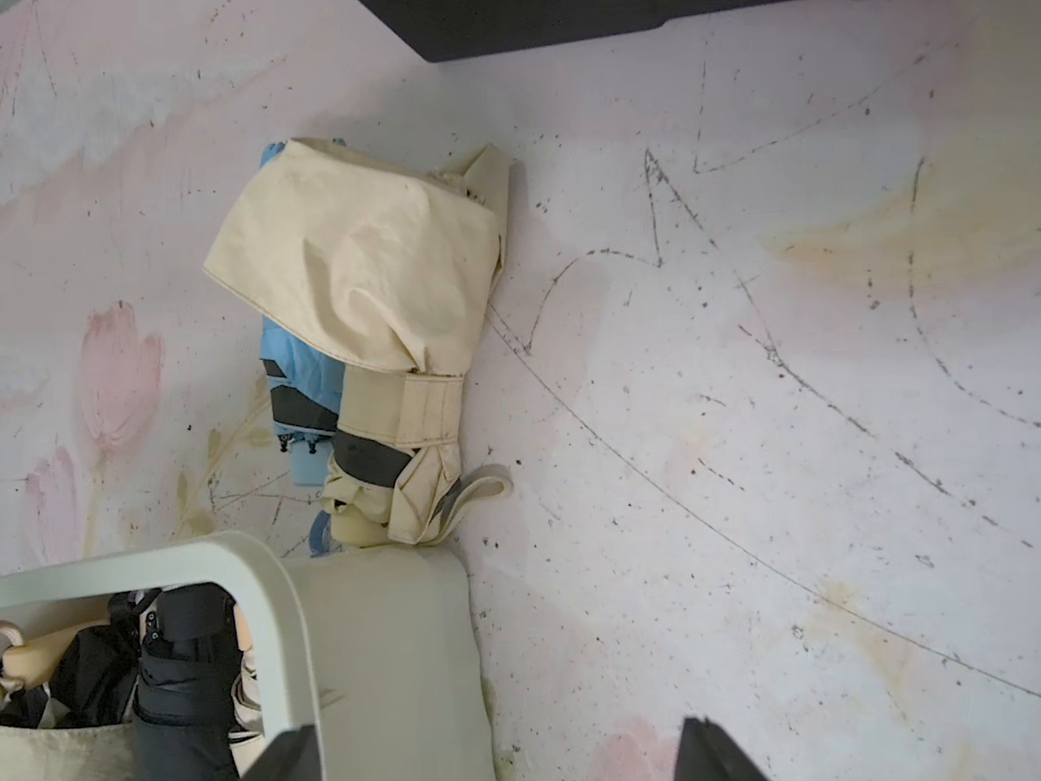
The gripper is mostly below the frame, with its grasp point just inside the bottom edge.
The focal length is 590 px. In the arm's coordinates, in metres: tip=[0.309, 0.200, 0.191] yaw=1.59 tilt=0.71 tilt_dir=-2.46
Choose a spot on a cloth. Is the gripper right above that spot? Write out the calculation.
Cloth: pixel (362, 249)
Spot straight below the gripper: (688, 584)
Offset right in the picture ≈ -0.101 m
Offset up in the picture ≈ 0.122 m
Picture right, in the arm's axes = (cos(yaw), sin(yaw)) = (cos(1.59), sin(1.59)) = (-0.019, 1.000)
Picture up, in the arm's axes = (-sin(yaw), cos(yaw)) = (-1.000, -0.019)
Move = offset right × picture right + offset up × picture up = -0.101 × (-0.019, 1.000) + 0.122 × (-1.000, -0.019) = (-0.120, -0.103) m
New position = tip + move = (0.309, 0.200) + (-0.120, -0.103) = (0.189, 0.097) m
Distance to move = √((-0.120)² + (-0.103)²) = 0.158 m
Lined up (within 0.02 m)? 0.158 ≥ 0.02, so no
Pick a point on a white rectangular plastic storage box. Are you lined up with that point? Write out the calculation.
White rectangular plastic storage box: pixel (368, 667)
Spot straight below the gripper: (688, 584)
Offset right in the picture ≈ -0.092 m
Offset up in the picture ≈ -0.020 m
Picture right, in the arm's axes = (cos(yaw), sin(yaw)) = (cos(1.59), sin(1.59)) = (-0.019, 1.000)
Picture up, in the arm's axes = (-sin(yaw), cos(yaw)) = (-1.000, -0.019)
Move = offset right × picture right + offset up × picture up = -0.092 × (-0.019, 1.000) + (-0.020) × (-1.000, -0.019) = (0.022, -0.092) m
New position = tip + move = (0.309, 0.200) + (0.022, -0.092) = (0.331, 0.108) m
Distance to move = √(0.022² + (-0.092)²) = 0.095 m
Lined up (within 0.02 m)? 0.095 ≥ 0.02, so no
